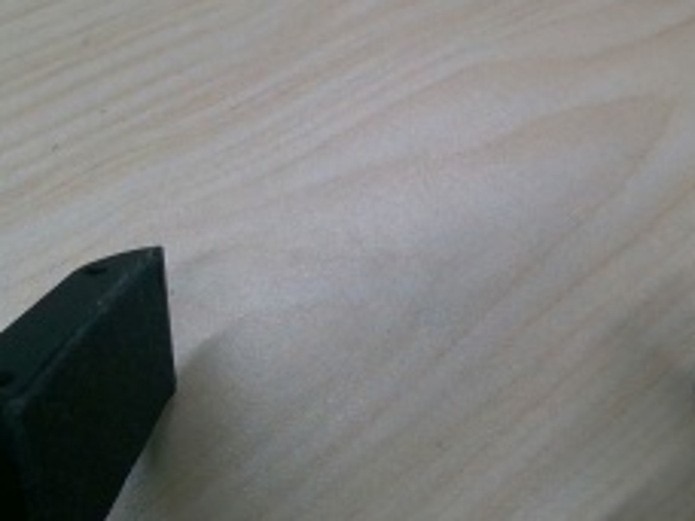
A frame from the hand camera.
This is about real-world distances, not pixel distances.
Operator: how far between the spot at pixel x=117, y=230 and the spot at pixel x=614, y=41
Roughly is fine. Tell me briefly.
Robot: roughly 10 cm
Operator: Which lies at a shorter distance from the camera: the spot at pixel x=614, y=41 or the spot at pixel x=373, y=364? Tell me briefly.
Robot: Going with the spot at pixel x=373, y=364.
Operator: Work out how far the spot at pixel x=382, y=205 is from the camera's viewpoint. Roughly is fine. Answer in a sentence.
Robot: It's about 12 cm away.
Operator: Find the depth of the spot at pixel x=117, y=230. Roughly is fine. Answer in a sentence.
Robot: The depth is 12 cm.
Operator: Calculate the distance from the spot at pixel x=641, y=114 to the spot at pixel x=373, y=364. Roughly is fine. Tell me briefly.
Robot: Roughly 7 cm in a straight line.
